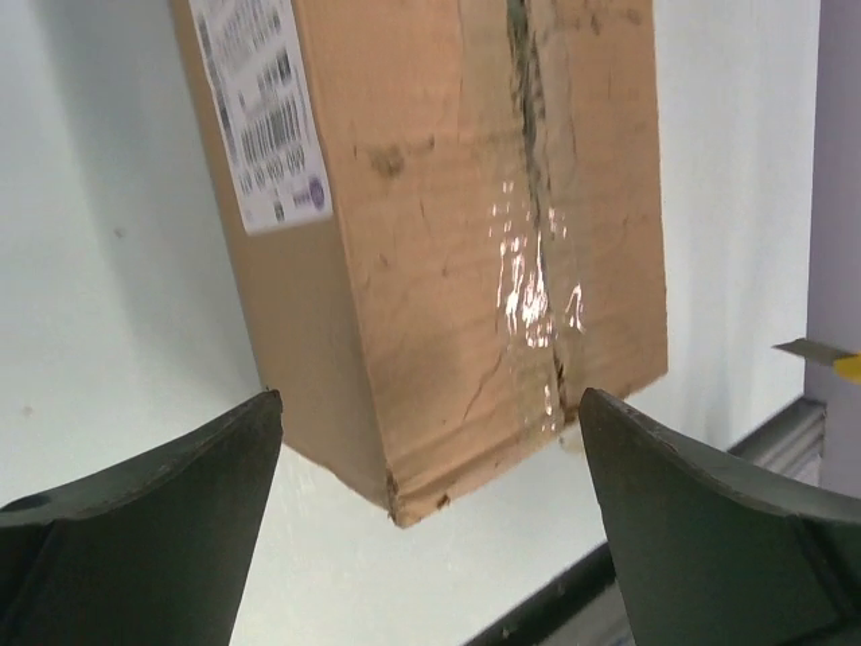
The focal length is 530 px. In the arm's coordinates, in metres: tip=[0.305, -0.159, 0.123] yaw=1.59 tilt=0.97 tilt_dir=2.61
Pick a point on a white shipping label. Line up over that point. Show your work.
White shipping label: at (263, 109)
Going straight down, the gripper lands at: (397, 380)
Gap right in the image ≈ -0.027 m
Gap up in the image ≈ 0.084 m
Image right, in the arm's axes = (cos(yaw), sin(yaw)) = (cos(1.59), sin(1.59)) = (-0.019, 1.000)
Image up, in the arm's axes = (-sin(yaw), cos(yaw)) = (-1.000, -0.019)
Move = gap right × image right + gap up × image up = -0.027 × (-0.019, 1.000) + 0.084 × (-1.000, -0.019) = (-0.083, -0.029) m
New position = tip + move = (0.305, -0.159) + (-0.083, -0.029) = (0.222, -0.188) m
Length of the move = √((-0.083)² + (-0.029)²) = 0.088 m
Lined up before the move (within 0.02 m)? 0.088 ≥ 0.02, so no
